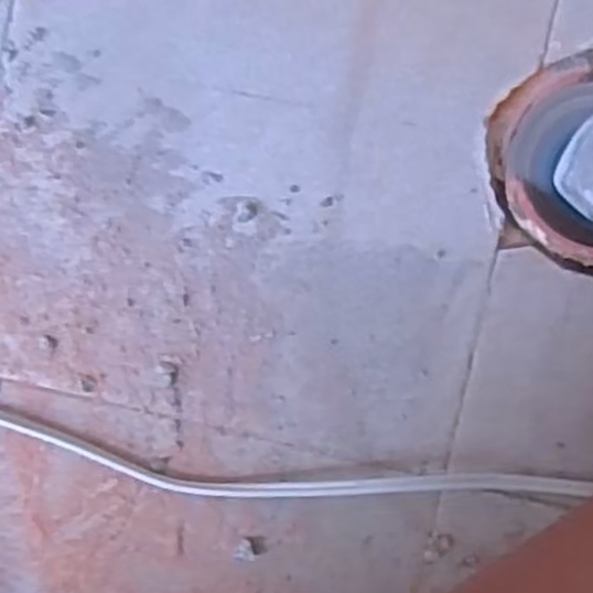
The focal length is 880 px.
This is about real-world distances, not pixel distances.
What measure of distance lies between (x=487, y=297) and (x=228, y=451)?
17.3 cm

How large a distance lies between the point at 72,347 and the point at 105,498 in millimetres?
91

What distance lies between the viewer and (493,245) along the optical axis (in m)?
0.500

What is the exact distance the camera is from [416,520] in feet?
1.664

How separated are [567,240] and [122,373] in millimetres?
264

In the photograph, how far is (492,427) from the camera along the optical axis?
50.6 centimetres

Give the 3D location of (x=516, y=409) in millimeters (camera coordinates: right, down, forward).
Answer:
(126, 65, 504)

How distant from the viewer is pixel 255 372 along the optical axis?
1.662 ft

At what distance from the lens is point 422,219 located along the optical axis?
1.642 ft

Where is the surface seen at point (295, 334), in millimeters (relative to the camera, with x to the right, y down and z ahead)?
(0, 22, 505)

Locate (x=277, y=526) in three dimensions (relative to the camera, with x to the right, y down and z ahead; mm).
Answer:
(-11, 133, 513)

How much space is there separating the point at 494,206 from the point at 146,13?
22.7cm

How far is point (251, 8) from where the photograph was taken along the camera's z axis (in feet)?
1.636

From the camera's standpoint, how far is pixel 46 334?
1.684 feet

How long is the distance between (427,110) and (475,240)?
7.8 cm

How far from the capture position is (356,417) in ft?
1.658

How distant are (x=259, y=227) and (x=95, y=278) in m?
0.100

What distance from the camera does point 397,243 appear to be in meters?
0.502
